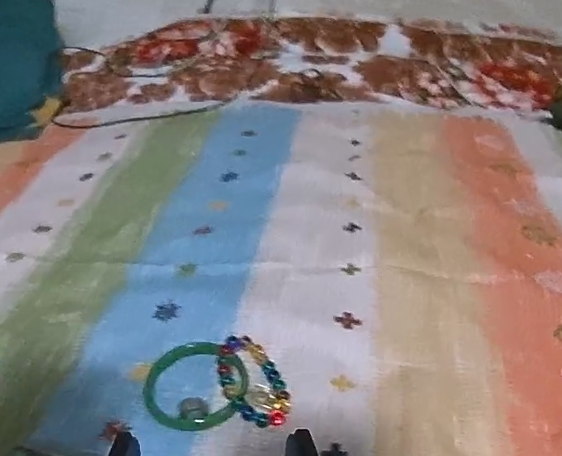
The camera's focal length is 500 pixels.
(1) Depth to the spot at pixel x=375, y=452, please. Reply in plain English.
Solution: In this image, the depth of the spot at pixel x=375, y=452 is roughly 26.8 centimetres.
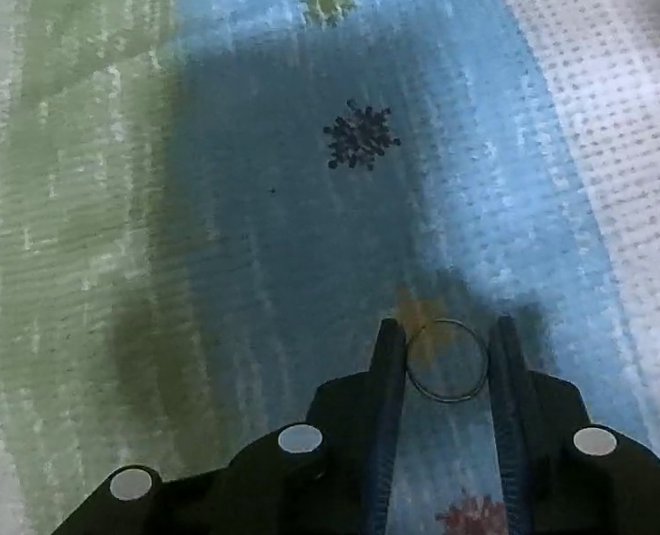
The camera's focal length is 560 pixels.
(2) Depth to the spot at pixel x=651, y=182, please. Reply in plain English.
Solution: In this image, the depth of the spot at pixel x=651, y=182 is roughly 14.0 centimetres.
